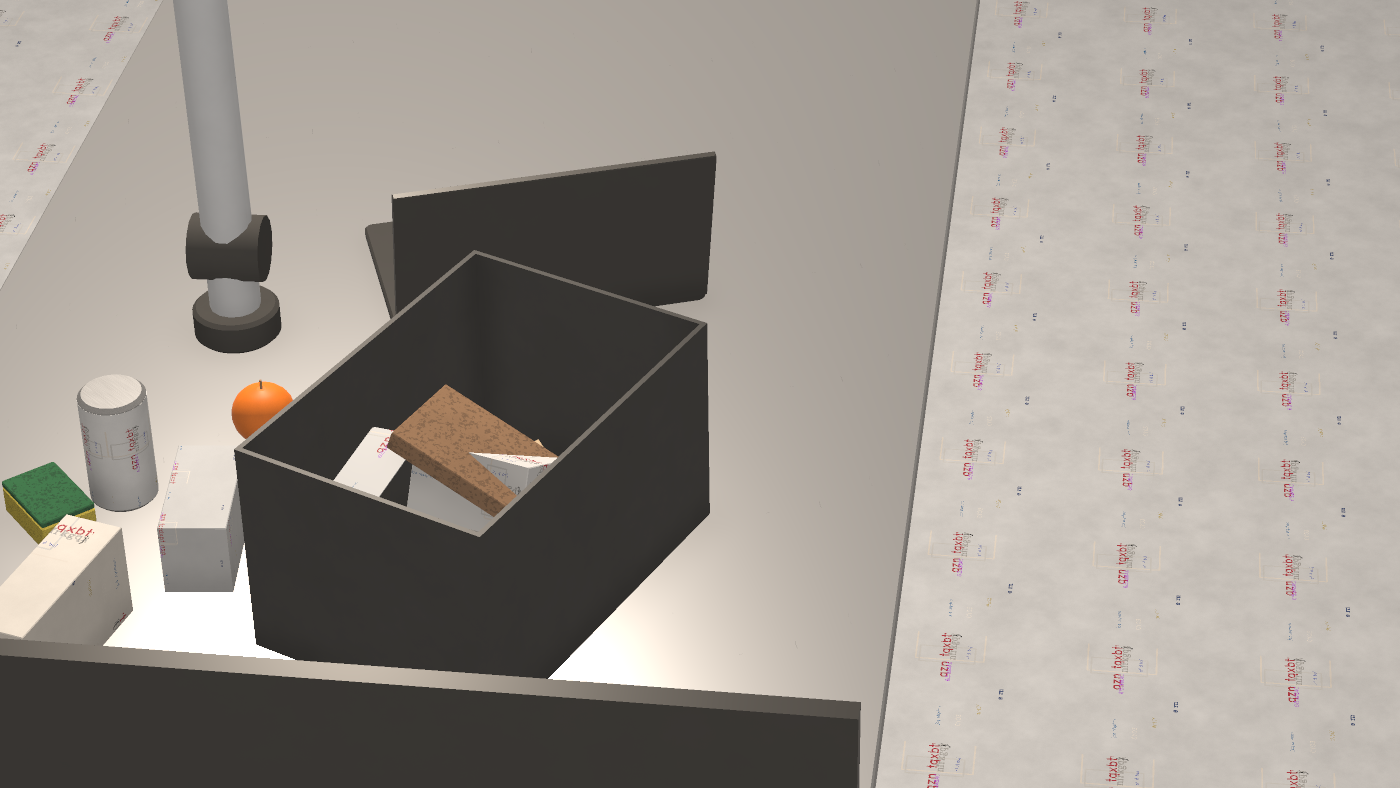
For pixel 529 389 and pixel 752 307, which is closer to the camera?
pixel 529 389

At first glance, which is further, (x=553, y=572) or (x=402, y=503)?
(x=402, y=503)

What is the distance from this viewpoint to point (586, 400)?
322.3 centimetres

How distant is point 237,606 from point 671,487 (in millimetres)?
420

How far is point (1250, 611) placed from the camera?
13.837ft

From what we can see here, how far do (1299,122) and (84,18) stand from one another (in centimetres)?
200.7

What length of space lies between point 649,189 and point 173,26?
0.92m

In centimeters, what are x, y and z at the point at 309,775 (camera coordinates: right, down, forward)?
(-30.0, 29.4, 256.7)

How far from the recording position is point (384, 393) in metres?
3.13

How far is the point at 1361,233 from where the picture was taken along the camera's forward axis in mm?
4959

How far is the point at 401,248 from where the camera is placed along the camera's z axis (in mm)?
3368

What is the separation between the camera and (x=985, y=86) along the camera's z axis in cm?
534.0

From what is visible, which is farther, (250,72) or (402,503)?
(250,72)

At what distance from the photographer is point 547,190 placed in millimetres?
3355

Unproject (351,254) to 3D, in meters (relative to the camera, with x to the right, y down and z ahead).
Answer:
(-0.378, -0.151, 3.617)

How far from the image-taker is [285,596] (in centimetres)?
300.5

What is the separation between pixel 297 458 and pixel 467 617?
0.828 feet
